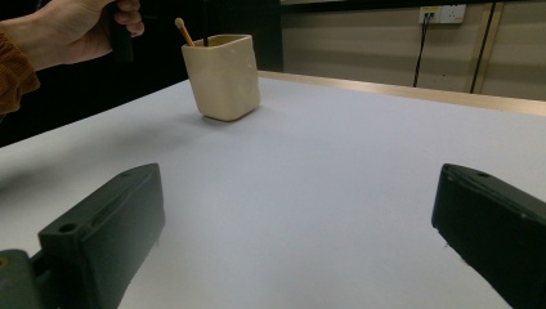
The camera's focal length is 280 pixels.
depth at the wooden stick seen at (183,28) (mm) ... 399
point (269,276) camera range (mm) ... 193
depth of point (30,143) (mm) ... 456
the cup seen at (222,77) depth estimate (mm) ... 381
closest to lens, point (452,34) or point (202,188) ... point (202,188)
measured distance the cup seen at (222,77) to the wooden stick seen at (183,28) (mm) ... 97
